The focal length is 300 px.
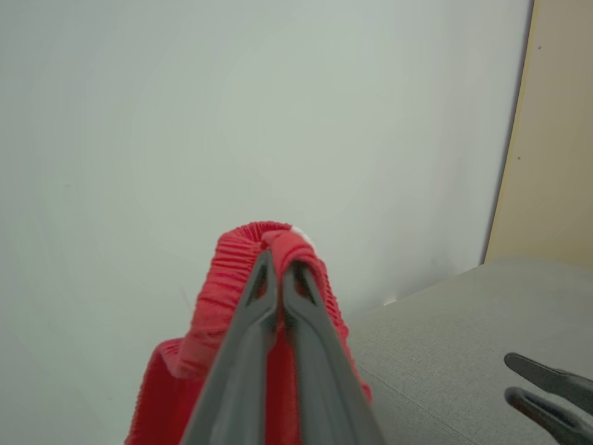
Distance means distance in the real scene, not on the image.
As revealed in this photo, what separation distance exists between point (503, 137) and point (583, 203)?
467 mm

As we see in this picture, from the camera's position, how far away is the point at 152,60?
1.639ft

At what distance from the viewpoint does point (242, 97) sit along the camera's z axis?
0.622 meters

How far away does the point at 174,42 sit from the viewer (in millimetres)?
517

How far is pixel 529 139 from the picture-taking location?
4.288ft

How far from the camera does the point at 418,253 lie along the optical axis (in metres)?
1.226

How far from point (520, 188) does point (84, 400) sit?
168.1 centimetres

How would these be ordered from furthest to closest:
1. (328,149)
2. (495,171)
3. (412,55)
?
(495,171), (412,55), (328,149)

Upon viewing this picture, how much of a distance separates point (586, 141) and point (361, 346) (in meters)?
1.271

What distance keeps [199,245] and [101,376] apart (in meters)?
0.310

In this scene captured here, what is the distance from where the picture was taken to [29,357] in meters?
0.441

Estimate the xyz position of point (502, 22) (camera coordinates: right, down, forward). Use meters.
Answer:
(0.749, -0.729, 1.142)

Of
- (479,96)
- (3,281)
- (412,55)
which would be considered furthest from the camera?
(479,96)

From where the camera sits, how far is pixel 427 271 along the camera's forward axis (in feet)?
4.289

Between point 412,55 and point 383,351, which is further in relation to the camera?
point 412,55

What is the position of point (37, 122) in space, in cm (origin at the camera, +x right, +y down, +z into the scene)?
(-38.1, -15.0, 41.1)

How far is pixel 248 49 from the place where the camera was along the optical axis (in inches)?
24.02

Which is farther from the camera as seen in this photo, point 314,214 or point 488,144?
point 488,144

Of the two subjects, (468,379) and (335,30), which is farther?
(335,30)

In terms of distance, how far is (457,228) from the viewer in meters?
1.411

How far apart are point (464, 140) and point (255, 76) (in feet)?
3.294

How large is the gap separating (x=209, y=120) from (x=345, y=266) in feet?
1.924

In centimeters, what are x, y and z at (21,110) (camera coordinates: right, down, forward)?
(-39.4, -16.2, 39.6)
